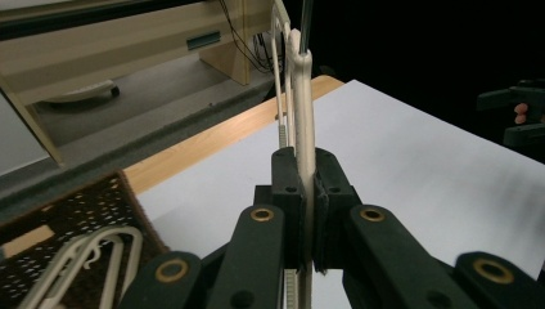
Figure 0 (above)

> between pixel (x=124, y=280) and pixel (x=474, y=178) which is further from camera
Pixel (x=474, y=178)
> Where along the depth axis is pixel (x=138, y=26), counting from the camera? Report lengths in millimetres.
Approx. 1279 mm
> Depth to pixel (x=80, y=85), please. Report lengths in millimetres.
Approx. 1248 mm
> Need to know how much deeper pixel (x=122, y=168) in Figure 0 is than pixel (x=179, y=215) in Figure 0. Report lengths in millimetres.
Approx. 941 mm
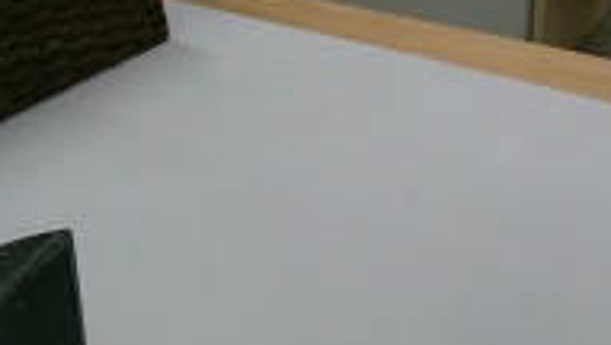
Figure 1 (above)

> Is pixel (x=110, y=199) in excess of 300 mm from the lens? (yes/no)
Yes
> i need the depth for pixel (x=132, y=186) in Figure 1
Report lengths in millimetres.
Approx. 407 mm
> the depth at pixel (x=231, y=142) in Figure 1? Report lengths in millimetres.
Approx. 436 mm
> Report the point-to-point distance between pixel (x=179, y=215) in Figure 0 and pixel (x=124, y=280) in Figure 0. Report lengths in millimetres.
Approx. 113 mm
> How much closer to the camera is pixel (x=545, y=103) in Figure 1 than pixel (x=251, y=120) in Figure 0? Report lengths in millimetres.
214 mm
